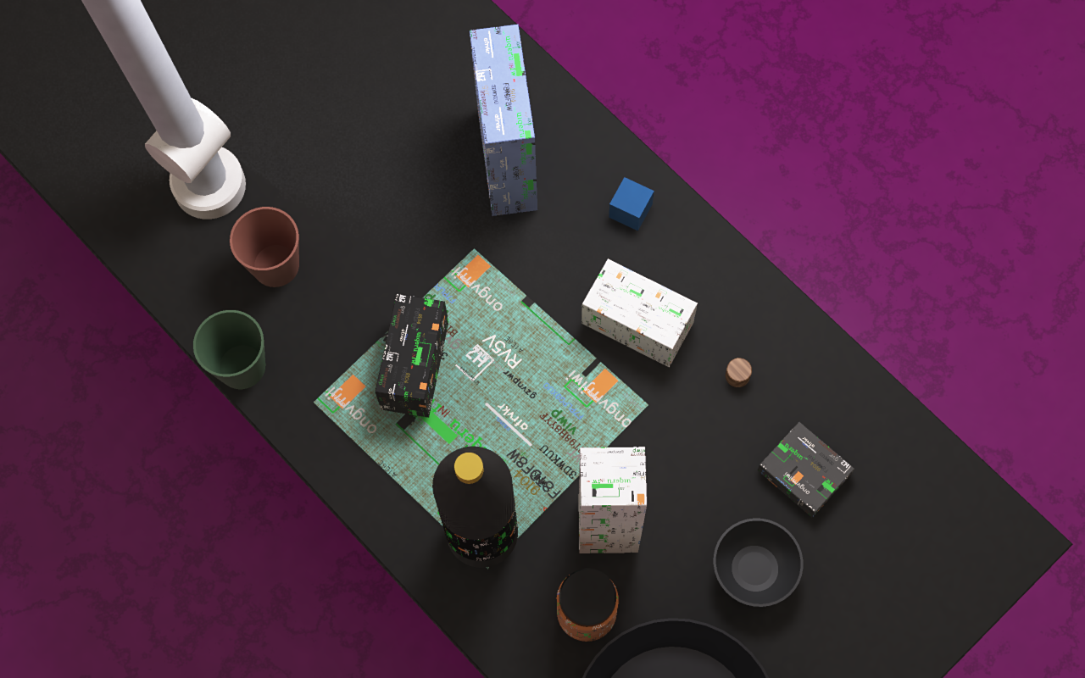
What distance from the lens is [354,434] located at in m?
2.138

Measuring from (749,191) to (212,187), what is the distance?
108.3 cm

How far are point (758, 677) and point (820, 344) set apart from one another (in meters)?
0.437

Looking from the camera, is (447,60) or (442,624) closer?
(442,624)

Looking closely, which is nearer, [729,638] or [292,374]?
[729,638]

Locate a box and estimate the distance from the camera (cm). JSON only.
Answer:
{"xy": [412, 355], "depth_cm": 209.1}

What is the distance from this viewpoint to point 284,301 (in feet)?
7.218

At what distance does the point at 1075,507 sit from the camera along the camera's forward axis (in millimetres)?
2754

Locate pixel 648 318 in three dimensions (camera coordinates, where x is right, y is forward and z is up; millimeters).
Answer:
(130, 2110, 26)

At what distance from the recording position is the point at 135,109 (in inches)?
90.32

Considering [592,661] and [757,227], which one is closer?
[592,661]

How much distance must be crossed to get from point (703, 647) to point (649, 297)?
1.415 ft

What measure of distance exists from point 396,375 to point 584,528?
0.310 m

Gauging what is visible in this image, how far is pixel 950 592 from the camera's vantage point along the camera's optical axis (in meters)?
2.064

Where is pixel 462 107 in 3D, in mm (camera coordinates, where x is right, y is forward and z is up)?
(-107, 2289, 311)

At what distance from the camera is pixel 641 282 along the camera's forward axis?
2.126 metres

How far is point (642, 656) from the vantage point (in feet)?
6.692

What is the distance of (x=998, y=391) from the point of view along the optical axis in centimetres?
282.0
